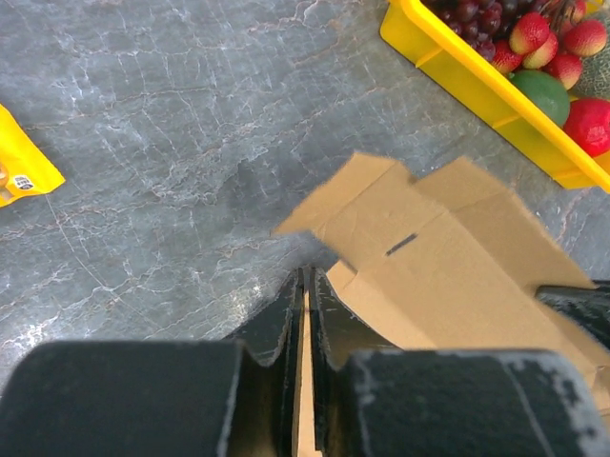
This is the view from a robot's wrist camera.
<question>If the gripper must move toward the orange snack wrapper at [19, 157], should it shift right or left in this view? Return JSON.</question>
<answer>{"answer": "left"}</answer>
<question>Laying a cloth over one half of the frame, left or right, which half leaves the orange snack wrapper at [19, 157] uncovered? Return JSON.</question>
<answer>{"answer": "right"}</answer>
